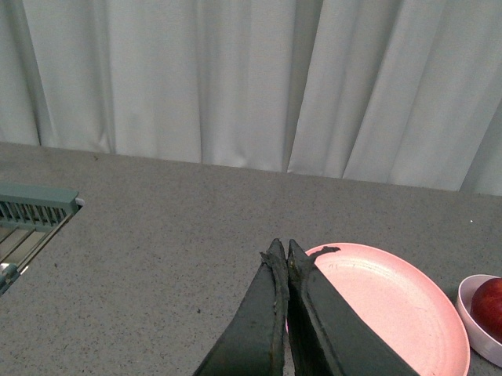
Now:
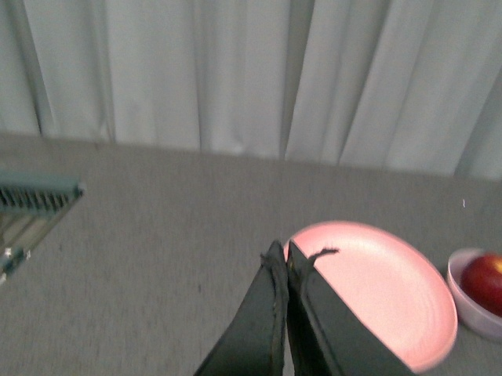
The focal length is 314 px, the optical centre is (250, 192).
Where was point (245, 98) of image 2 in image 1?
[247, 111]
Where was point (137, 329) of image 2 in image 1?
[133, 355]
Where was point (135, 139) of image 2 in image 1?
[135, 151]
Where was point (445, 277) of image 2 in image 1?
[454, 303]
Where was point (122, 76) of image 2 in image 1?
[124, 88]
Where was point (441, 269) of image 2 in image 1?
[451, 294]
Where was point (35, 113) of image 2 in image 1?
[35, 123]
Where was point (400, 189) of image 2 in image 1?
[405, 205]
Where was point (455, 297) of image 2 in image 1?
[466, 324]
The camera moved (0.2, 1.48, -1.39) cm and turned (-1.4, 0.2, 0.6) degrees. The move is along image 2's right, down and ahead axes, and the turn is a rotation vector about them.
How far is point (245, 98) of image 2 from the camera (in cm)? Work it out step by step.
In image 1: (247, 111)
Lens distortion: small
With the camera's turn undone = (247, 111) rotated by (1.4, -0.2, -0.6) degrees = (245, 103)
Disparity in y = 103 - 98 = 5 px, too small to triangulate
Estimated depth ≈ 67.0 cm
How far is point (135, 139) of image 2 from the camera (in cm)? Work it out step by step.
In image 1: (135, 151)
Lens distortion: small
With the camera's turn undone = (135, 151) rotated by (1.4, -0.2, -0.6) degrees = (133, 144)
Disparity in y = 144 - 139 = 5 px, too small to triangulate
Estimated depth ≈ 75.9 cm
